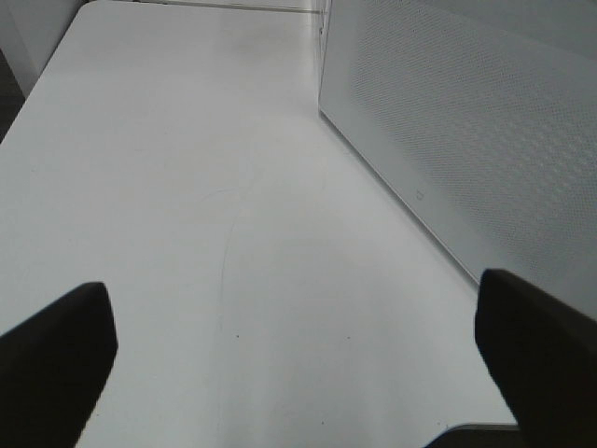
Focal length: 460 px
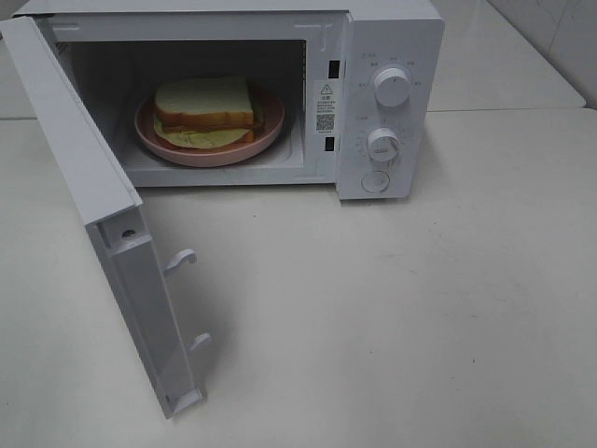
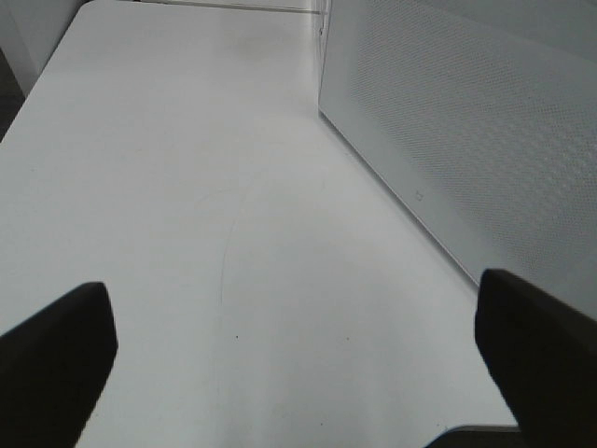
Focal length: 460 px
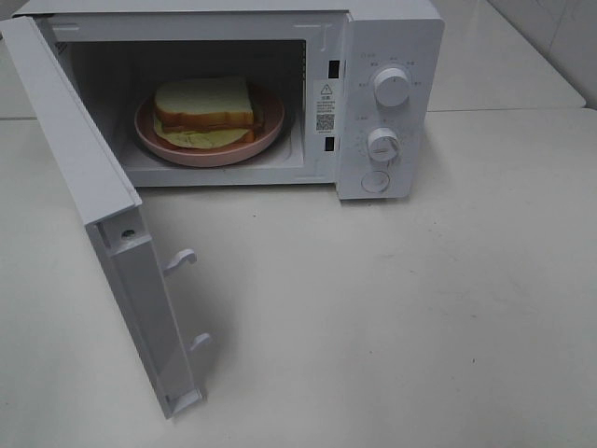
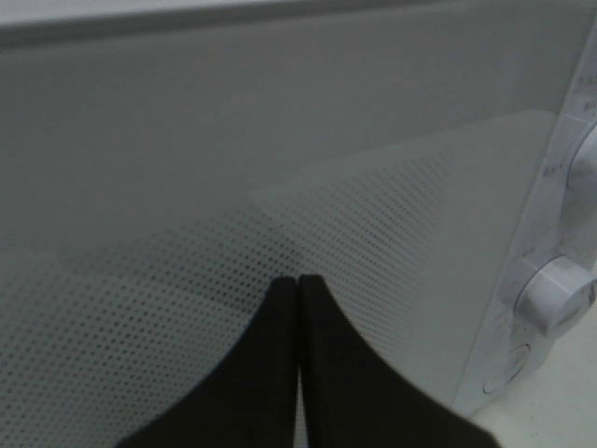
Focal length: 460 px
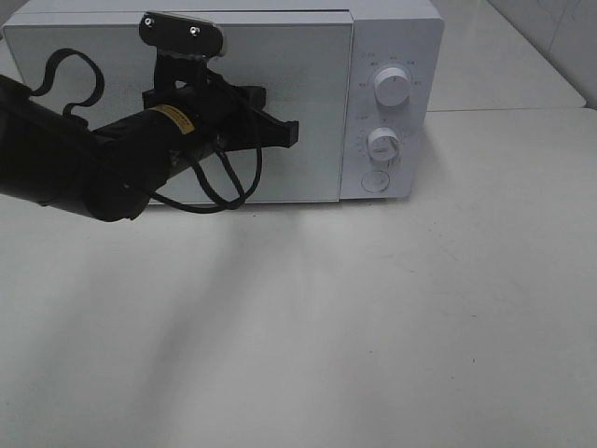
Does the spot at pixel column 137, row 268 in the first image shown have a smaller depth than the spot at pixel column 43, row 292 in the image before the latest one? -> No
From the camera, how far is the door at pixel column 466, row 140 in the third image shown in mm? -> 352
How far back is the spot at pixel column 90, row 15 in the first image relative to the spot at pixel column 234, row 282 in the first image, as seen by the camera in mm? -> 256
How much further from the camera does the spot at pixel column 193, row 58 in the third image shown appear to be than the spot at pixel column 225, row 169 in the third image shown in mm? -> 122
